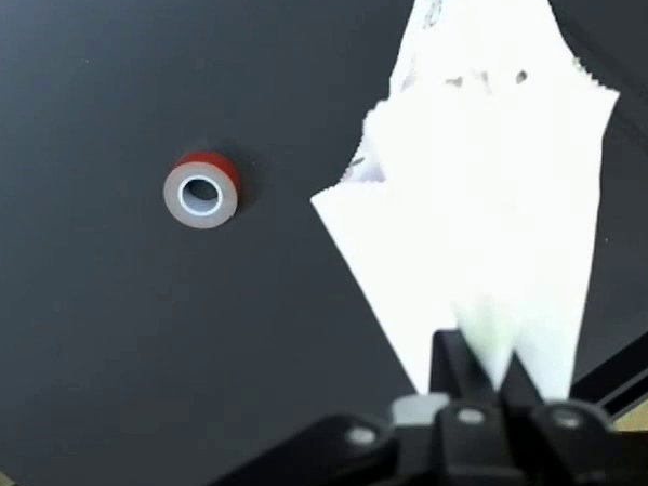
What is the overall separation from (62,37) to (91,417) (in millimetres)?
328

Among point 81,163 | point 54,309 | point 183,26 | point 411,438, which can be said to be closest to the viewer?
point 411,438

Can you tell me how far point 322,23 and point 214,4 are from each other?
0.072 metres

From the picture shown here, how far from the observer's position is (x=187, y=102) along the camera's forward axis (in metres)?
0.563

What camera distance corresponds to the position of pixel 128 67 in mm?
553

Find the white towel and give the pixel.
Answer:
(490,195)

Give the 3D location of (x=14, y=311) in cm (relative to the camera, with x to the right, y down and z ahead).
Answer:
(-25.1, 5.6, 64.4)

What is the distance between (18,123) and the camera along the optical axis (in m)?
0.573

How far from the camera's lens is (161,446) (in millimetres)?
708

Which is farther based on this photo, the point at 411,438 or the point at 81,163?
the point at 81,163

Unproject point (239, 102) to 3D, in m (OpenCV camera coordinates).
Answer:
(-0.059, -0.098, 0.562)

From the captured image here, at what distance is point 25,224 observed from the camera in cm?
60.9

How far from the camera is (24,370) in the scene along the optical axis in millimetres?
671

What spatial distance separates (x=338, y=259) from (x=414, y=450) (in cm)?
49.3

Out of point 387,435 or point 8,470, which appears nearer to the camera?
point 387,435

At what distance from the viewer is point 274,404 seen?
0.684 metres

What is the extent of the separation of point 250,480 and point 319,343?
54.9 cm

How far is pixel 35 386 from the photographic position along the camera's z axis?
26.72 inches
